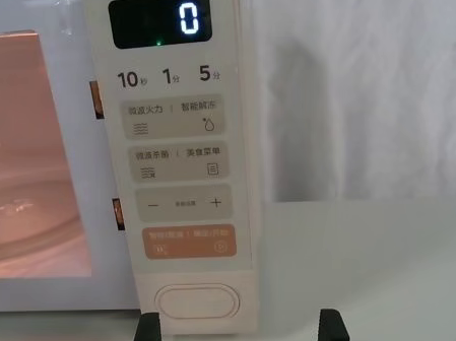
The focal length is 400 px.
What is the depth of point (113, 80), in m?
0.22
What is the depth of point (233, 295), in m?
0.27
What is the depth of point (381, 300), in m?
0.32
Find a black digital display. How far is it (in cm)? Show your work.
Location: (164, 19)
Edge pixels: (112, 25), (210, 15)
Apparent size = √((210 - 112)² + (25 - 15)²) = 99 px
Physical size ≈ 5.2 cm
Distance = focal length · physical size / apparent size = 400 · 5.2 / 99 = 21.0 cm
